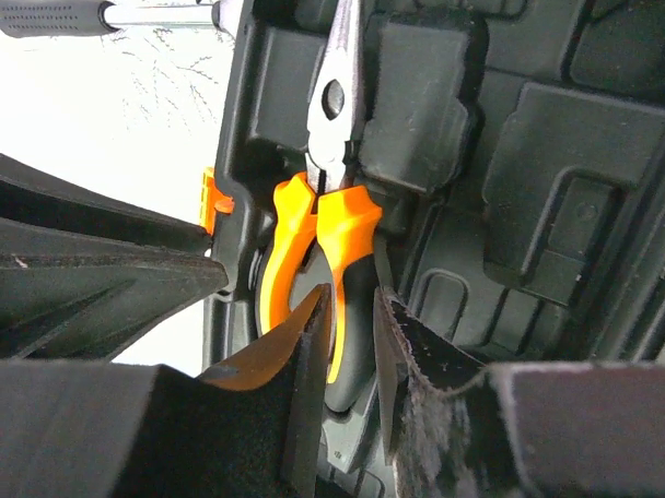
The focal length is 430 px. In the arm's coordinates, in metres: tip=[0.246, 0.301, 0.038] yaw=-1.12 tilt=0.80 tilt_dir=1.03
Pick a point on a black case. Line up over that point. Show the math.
Black case: at (531, 158)
Where the gripper would land: (353, 293)
Offset right in the image ≈ 0.054 m
Offset up in the image ≈ 0.047 m
Image right, in the arm's axes = (cos(yaw), sin(yaw)) = (cos(-1.12), sin(-1.12)) = (0.436, -0.900)
Image up, in the arm's axes = (-sin(yaw), cos(yaw)) = (0.900, 0.436)
Move = offset right × image right + offset up × image up = 0.054 × (0.436, -0.900) + 0.047 × (0.900, 0.436) = (0.066, -0.028) m
New position = tip + move = (0.246, 0.301) + (0.066, -0.028) = (0.312, 0.273) m
Length of the move = √(0.066² + (-0.028)²) = 0.072 m
Lined up before the move (within 0.02 m)? 0.072 ≥ 0.02, so no
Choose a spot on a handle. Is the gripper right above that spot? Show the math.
Handle: at (73, 16)
Where the gripper would land: (353, 293)
Offset right in the image ≈ -0.171 m
Offset up in the image ≈ 0.116 m
Image right, in the arm's axes = (cos(yaw), sin(yaw)) = (cos(-1.12), sin(-1.12)) = (0.436, -0.900)
Image up, in the arm's axes = (-sin(yaw), cos(yaw)) = (0.900, 0.436)
Move = offset right × image right + offset up × image up = -0.171 × (0.436, -0.900) + 0.116 × (0.900, 0.436) = (0.030, 0.204) m
New position = tip + move = (0.246, 0.301) + (0.030, 0.204) = (0.276, 0.505) m
Length of the move = √(0.030² + 0.204²) = 0.206 m
Lined up (within 0.02 m)? 0.206 ≥ 0.02, so no
